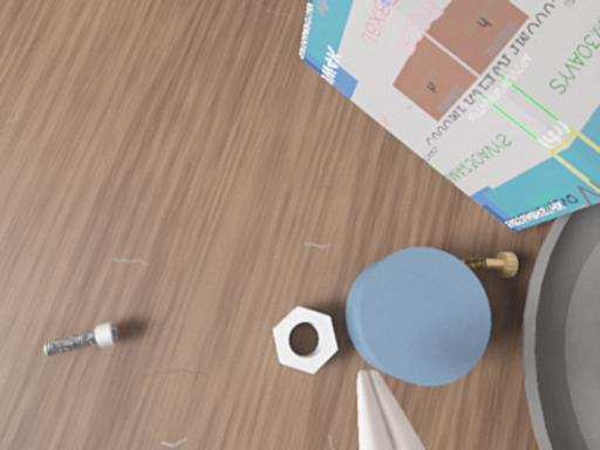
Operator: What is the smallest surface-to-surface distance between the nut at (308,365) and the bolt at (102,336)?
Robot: approximately 5.3 cm
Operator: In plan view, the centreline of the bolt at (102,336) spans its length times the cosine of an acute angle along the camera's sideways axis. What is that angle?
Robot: approximately 15 deg
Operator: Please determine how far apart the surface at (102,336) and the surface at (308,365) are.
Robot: approximately 6.9 cm
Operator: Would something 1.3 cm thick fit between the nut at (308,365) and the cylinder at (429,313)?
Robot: nope
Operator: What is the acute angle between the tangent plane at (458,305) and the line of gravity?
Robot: approximately 90 deg
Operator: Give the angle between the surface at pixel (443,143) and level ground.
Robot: approximately 90 deg
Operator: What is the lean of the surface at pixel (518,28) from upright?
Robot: approximately 90 deg
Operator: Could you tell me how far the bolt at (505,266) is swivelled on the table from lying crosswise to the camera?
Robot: approximately 2 deg
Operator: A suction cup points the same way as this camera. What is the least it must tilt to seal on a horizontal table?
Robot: approximately 14 deg
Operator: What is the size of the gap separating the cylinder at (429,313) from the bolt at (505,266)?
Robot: approximately 0.6 cm
